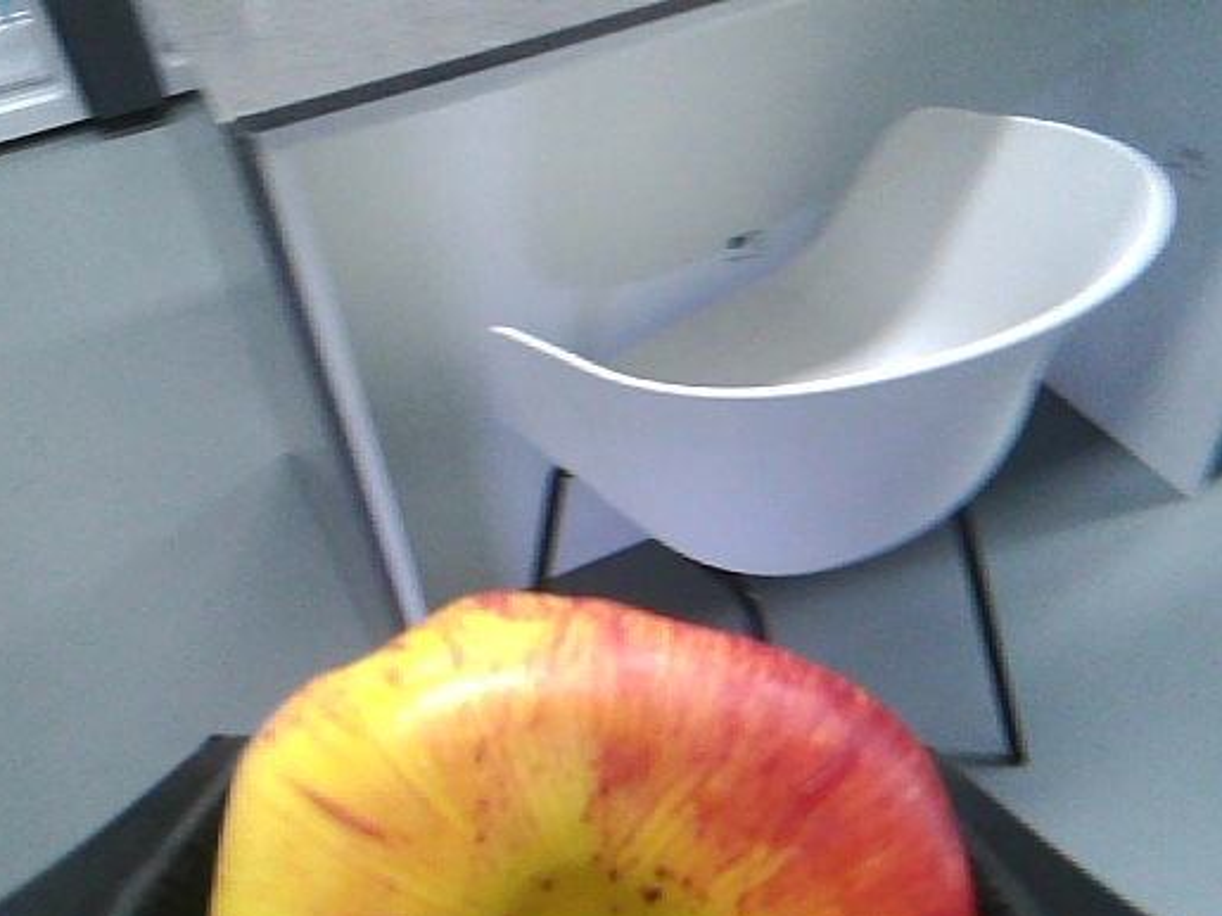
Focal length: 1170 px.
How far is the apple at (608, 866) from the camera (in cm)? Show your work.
Real span ≈ 6.1 cm
Edges: (219, 866), (969, 866)
Apparent span = 969 − 219 = 750 px
Distance = focal length × real span ÷ apparent span = 1170 × 6.1 ÷ 750 = 9.5 cm
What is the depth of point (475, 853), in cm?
9.3
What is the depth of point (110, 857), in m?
0.096
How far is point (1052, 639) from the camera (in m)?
1.577
